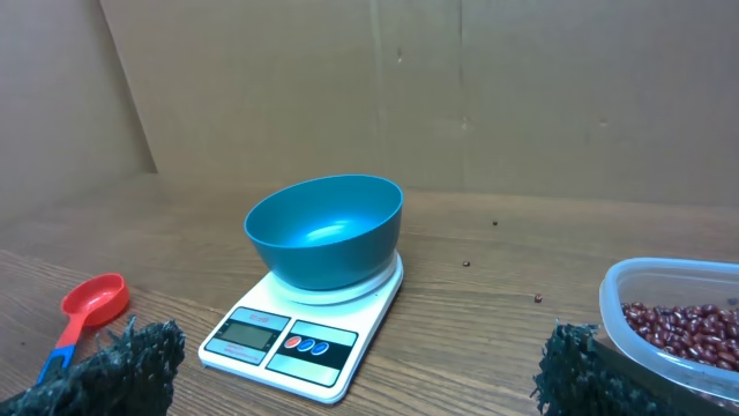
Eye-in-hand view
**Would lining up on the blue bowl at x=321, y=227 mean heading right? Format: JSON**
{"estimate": false}

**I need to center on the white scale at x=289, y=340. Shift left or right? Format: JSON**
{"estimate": "left"}

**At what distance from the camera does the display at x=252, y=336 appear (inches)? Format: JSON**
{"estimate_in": 14.0}

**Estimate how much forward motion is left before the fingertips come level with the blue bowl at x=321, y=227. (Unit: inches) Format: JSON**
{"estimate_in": 13.7}

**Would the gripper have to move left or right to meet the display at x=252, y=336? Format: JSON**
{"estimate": "left"}

